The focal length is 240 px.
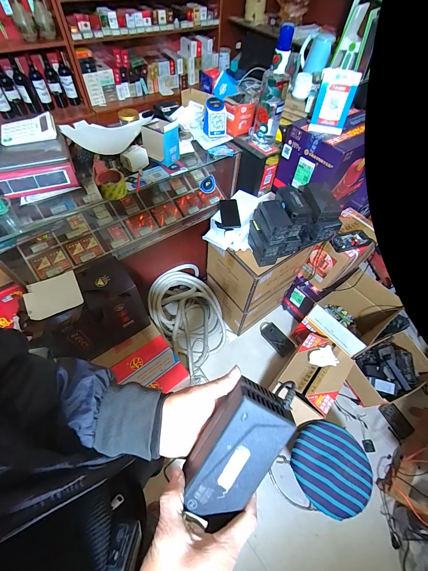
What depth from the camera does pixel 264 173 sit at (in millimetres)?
1103

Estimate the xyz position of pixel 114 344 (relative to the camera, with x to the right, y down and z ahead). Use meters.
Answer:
(-0.476, 0.281, 1.165)

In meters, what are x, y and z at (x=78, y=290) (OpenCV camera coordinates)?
(-0.496, 0.018, 0.889)

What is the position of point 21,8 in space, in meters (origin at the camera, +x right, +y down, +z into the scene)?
(-0.997, -1.433, 1.258)

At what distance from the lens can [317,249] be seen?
1.171 metres

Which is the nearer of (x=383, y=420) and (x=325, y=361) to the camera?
(x=325, y=361)

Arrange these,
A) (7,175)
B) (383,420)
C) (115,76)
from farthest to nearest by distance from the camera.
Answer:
(115,76) → (383,420) → (7,175)

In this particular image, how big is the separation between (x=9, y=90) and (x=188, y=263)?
1493 mm

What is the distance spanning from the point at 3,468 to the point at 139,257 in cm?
97.2

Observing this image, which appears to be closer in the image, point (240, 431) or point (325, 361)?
point (240, 431)

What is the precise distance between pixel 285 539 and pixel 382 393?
762 mm

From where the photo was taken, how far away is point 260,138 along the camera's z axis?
104.2 cm

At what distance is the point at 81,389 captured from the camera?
0.984 feet

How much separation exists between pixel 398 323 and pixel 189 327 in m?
1.240

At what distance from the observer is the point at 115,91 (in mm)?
1747

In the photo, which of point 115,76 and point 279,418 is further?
point 115,76

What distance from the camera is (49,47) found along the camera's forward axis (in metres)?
1.426

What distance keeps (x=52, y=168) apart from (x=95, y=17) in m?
1.331

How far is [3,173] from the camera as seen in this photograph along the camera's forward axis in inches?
28.47

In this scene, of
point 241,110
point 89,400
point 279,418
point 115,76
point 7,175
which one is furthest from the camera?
point 115,76

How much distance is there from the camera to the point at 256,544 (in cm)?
100.8

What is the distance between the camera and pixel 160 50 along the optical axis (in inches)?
75.93

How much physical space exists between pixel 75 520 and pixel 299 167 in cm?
117.3
